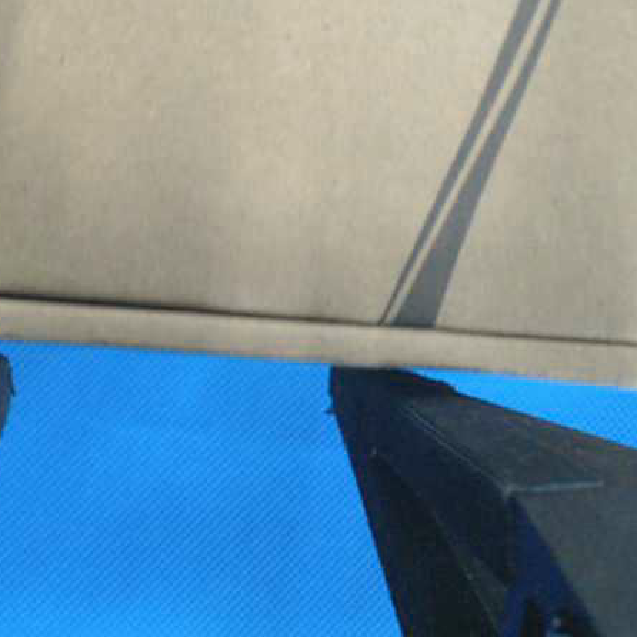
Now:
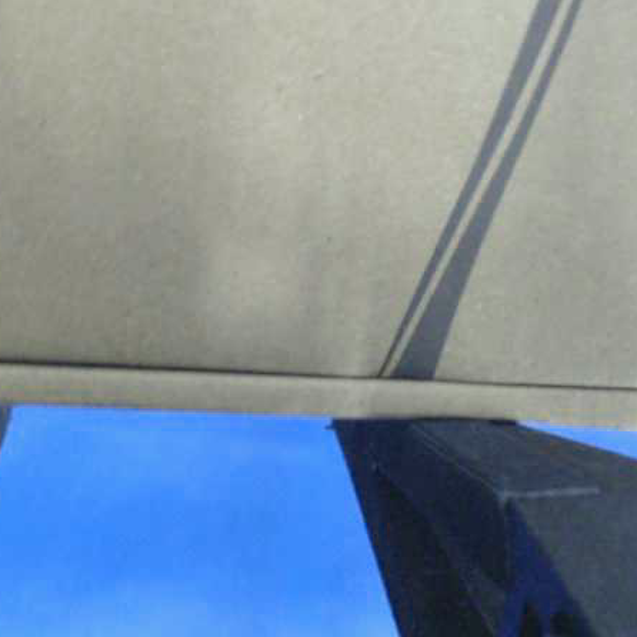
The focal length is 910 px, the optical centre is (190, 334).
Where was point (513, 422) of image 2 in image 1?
moved
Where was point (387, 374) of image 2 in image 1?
moved
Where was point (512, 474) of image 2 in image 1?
on the gripper
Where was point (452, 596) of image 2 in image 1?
on the gripper
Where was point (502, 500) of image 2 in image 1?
on the gripper
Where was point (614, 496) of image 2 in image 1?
on the gripper
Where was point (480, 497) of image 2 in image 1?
on the gripper
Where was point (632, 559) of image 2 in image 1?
on the gripper
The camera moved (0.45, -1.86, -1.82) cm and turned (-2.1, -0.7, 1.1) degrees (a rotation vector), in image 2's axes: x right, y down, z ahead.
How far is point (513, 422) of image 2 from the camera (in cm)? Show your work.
Same point in image 1: it moved, so can't triangulate
Depth: about 11.8 cm
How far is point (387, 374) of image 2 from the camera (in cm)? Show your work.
Same point in image 1: it moved, so can't triangulate
Depth: about 11.7 cm
